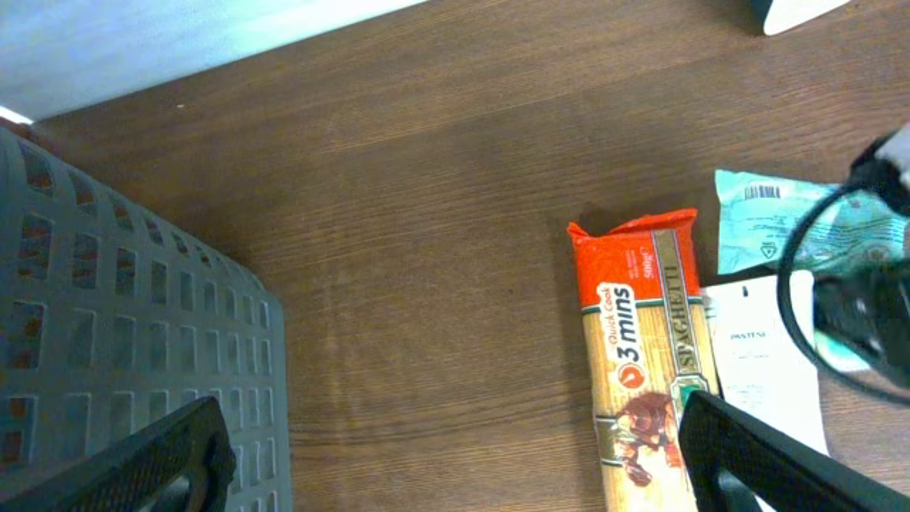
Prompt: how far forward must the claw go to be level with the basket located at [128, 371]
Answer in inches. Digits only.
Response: 3.9

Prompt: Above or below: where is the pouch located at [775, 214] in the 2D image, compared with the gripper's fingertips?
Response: above

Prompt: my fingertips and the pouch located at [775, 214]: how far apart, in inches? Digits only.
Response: 13.0

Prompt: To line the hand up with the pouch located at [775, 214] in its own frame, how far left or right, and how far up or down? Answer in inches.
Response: 8.9 to the right and 1.7 down

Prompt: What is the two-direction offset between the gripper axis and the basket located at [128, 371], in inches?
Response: 6.1 to the left and 2.9 down

